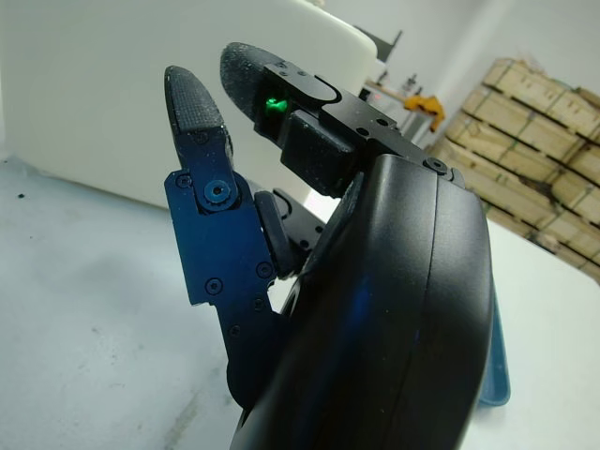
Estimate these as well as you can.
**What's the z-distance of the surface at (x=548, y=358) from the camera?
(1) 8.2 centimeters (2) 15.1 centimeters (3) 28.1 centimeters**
3

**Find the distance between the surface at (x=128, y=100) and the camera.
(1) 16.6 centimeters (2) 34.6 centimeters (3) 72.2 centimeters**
1

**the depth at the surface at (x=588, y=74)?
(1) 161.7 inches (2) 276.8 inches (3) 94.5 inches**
3

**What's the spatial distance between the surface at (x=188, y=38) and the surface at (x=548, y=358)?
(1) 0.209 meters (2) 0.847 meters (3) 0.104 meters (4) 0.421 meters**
4

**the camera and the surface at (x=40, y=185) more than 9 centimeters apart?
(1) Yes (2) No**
1

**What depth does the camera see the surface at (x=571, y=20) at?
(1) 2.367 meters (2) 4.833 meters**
1

